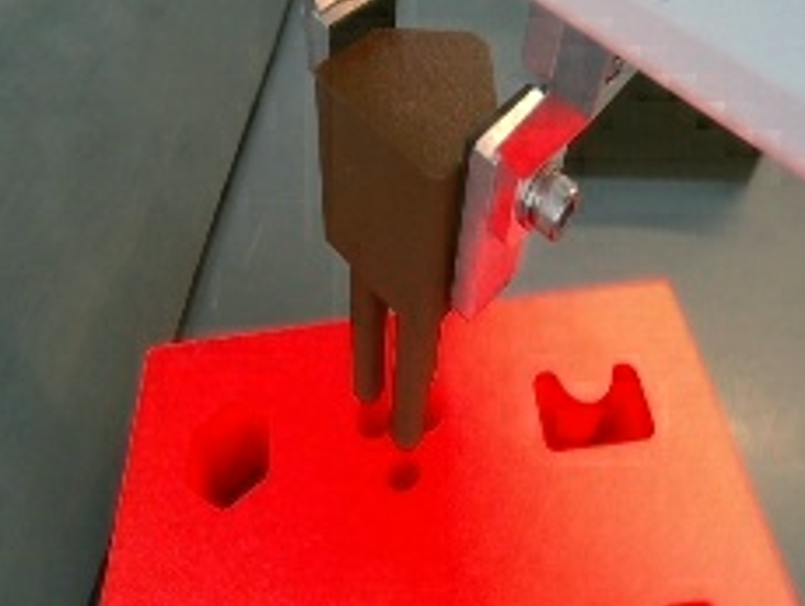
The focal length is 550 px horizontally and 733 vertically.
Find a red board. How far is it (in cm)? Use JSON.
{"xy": [600, 583], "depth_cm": 18.1}
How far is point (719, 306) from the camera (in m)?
0.292
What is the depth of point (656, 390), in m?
0.214
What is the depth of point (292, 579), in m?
0.189
